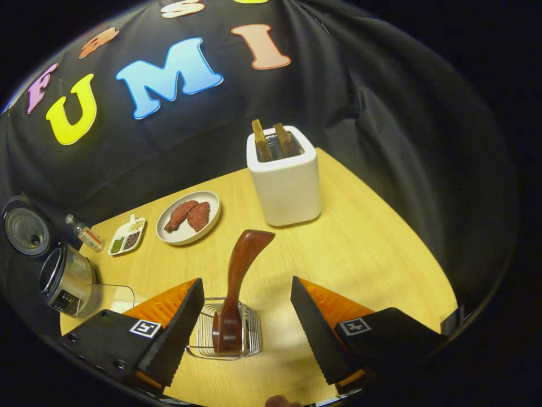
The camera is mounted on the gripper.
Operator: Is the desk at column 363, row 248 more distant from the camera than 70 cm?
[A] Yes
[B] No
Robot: [B] No
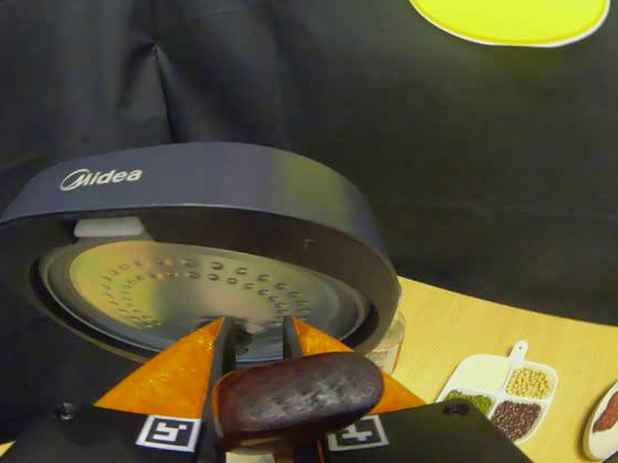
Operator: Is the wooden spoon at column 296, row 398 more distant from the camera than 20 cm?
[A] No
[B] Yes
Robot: [A] No
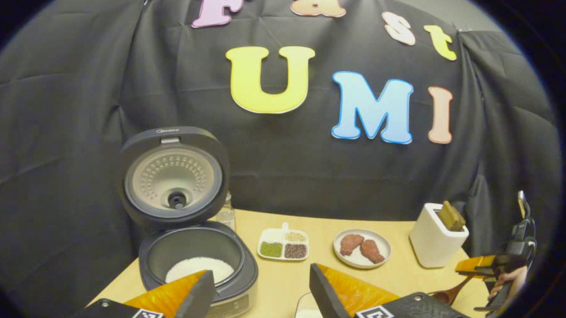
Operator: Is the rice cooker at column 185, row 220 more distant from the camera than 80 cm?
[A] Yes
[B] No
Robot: [B] No
